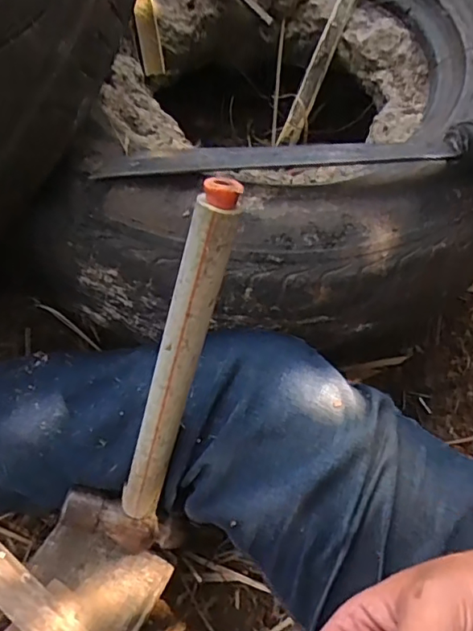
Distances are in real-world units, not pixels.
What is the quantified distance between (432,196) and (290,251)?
128mm

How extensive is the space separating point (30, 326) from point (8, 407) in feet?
0.609

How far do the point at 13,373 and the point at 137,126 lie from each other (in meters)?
0.262

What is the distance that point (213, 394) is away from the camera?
388 millimetres

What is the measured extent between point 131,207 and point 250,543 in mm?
263

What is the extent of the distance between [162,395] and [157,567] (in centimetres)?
17.4

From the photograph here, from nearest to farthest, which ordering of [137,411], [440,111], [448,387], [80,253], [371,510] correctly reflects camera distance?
[371,510] → [137,411] → [80,253] → [440,111] → [448,387]

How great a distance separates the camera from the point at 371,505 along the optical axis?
361 mm

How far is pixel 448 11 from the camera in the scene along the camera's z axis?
1.986 ft

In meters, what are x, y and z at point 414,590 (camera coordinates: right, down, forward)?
(0.075, 0.116, 0.230)

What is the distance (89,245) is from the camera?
0.440 m

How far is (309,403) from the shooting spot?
1.269 ft

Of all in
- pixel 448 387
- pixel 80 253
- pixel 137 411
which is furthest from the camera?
pixel 448 387

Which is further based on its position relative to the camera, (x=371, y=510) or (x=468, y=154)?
(x=468, y=154)

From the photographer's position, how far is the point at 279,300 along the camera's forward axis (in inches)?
16.73

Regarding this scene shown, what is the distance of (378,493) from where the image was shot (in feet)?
1.195

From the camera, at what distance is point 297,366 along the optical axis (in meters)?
0.404

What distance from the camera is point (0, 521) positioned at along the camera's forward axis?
0.496m

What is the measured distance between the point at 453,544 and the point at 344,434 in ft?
0.321

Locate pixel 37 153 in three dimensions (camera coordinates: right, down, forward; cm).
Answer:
(-14.3, -11.6, 40.8)

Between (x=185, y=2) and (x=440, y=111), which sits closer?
(x=440, y=111)

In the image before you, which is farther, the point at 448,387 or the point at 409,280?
the point at 448,387

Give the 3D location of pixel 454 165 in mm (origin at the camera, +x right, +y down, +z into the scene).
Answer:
(172, -118, 436)
